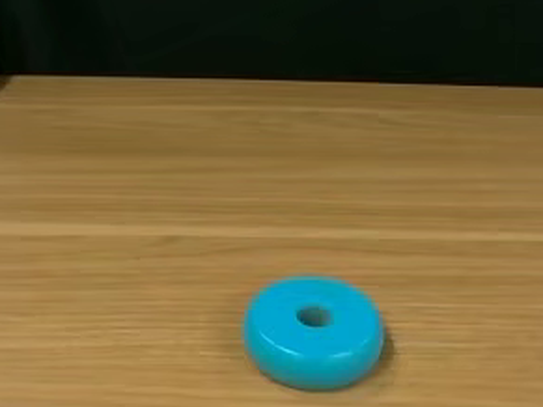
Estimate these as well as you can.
[request] I'd like the distance from the camera to the spot at <250, 273>.
A) 200.2 centimeters
B) 115.4 centimeters
C) 66.5 centimeters
D) 38.4 centimeters
[reply] D) 38.4 centimeters
[request] Give the depth of the spot at <140, 187> relative to the camera.
A) 45.7 centimeters
B) 99.7 centimeters
C) 67.5 centimeters
D) 147.2 centimeters
[reply] A) 45.7 centimeters
[request] In three-dimensional space, how far apart are the spot at <200, 144> and the spot at <140, 187>?
A) 3.0 centimeters
B) 4.6 centimeters
C) 2.0 centimeters
D) 7.1 centimeters
[reply] D) 7.1 centimeters
[request] The spot at <306, 70> to the spot at <250, 273>, how far?
A) 36.8 centimeters
B) 136.4 centimeters
C) 262.6 centimeters
D) 70.9 centimeters
[reply] A) 36.8 centimeters
[request] Can you estimate how far the spot at <306, 378> is from the spot at <260, 228>?
A) 23.1 centimeters
B) 13.3 centimeters
C) 7.6 centimeters
[reply] B) 13.3 centimeters
